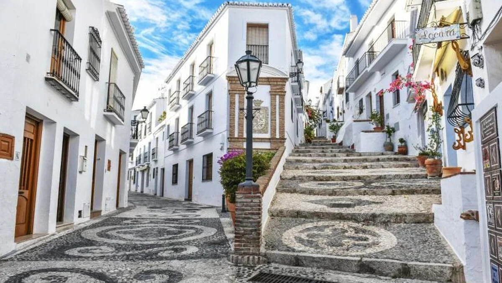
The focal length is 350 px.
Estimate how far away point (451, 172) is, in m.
6.469
